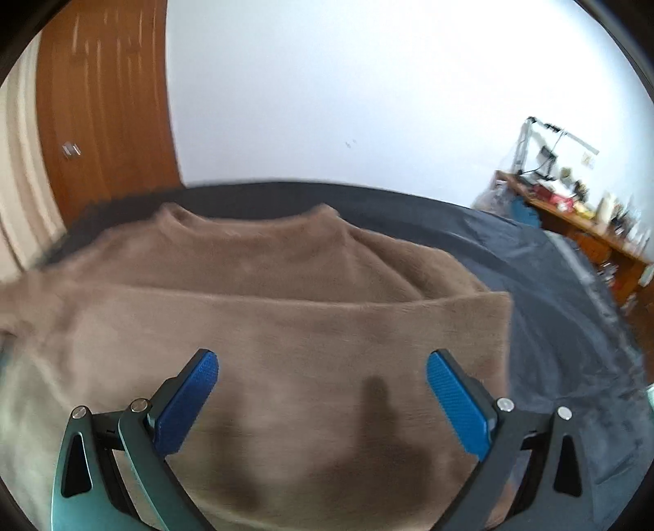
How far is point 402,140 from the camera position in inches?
48.36

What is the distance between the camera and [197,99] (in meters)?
1.21

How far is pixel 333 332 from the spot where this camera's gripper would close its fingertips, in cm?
3.4

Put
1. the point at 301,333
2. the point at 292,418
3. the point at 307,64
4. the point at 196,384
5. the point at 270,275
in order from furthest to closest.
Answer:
1. the point at 307,64
2. the point at 270,275
3. the point at 301,333
4. the point at 292,418
5. the point at 196,384

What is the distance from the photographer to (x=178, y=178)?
1575 millimetres

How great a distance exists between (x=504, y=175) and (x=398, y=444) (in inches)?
63.75

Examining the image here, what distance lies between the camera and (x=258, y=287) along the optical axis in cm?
20.6

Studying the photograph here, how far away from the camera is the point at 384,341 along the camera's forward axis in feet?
0.51

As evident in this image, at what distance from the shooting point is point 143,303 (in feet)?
0.57

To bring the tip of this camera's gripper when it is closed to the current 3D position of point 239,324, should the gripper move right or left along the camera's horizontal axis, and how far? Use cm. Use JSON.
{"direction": "left", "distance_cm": 5.7}

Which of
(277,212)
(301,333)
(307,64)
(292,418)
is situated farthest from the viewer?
(307,64)

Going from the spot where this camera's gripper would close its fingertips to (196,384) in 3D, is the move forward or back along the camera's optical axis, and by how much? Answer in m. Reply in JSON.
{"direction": "back", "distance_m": 0.045}

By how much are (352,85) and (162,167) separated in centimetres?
135.0

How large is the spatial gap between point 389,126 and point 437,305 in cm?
139.4

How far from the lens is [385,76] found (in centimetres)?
99.0

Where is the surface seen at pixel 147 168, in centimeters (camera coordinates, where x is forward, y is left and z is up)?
(123.2, 113.9, 73.6)

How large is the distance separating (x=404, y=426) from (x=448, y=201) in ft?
5.29

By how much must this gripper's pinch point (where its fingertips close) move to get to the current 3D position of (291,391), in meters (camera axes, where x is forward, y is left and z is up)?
(0.005, 0.018, -0.028)

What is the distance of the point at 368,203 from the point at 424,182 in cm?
128.8

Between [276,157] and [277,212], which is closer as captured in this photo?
[277,212]

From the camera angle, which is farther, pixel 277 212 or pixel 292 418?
pixel 277 212

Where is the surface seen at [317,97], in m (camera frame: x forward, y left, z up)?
(1.146, 0.019, 1.035)

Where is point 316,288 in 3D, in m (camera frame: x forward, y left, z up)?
(0.205, 0.003, -0.006)

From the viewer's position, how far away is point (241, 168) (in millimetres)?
1523

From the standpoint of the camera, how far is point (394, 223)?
29.5cm

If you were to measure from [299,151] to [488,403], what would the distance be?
158.0 centimetres

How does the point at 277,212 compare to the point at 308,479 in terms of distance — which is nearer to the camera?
the point at 308,479
